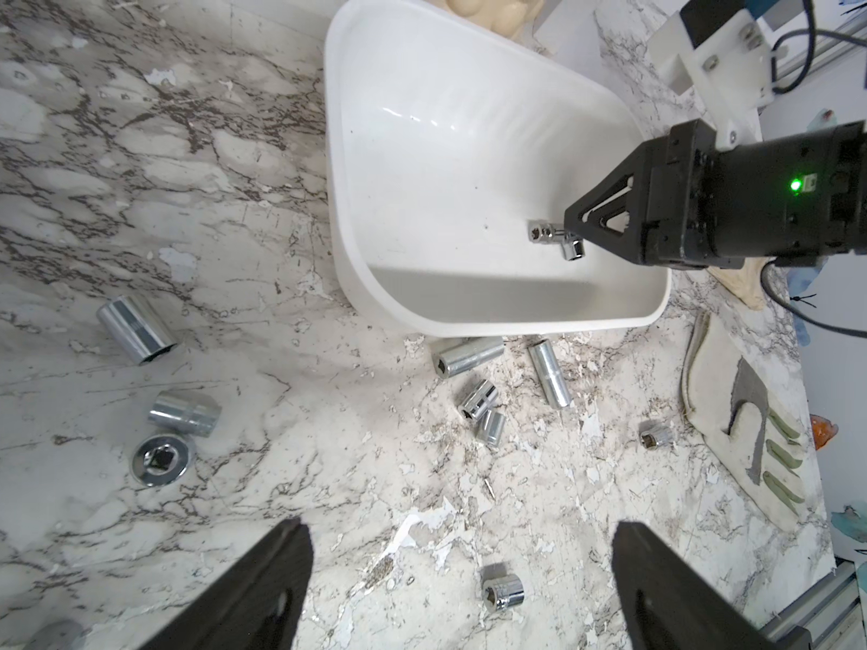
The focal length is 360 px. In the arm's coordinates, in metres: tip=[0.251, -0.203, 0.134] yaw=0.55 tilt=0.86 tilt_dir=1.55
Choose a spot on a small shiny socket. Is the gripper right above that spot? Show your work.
Small shiny socket: pixel (186, 411)
Where the gripper would land: (338, 478)
Error right in the image ~ -0.070 m
Error up in the image ~ 0.033 m
Image right, in the arm's axes = (cos(yaw), sin(yaw)) = (cos(0.55), sin(0.55)) = (0.853, 0.523)
Image up, in the arm's axes = (-sin(yaw), cos(yaw)) = (-0.523, 0.853)
Move = error right * image right + error up * image up = -0.070 * (0.853, 0.523) + 0.033 * (-0.523, 0.853) = (-0.077, -0.008) m
Target = tip + move = (0.251, -0.203) + (-0.077, -0.008) = (0.174, -0.211) m
Length of the move = sqrt((-0.077)**2 + (-0.008)**2) = 0.077 m
Lined up (within 0.02 m)? 0.077 >= 0.02, so no
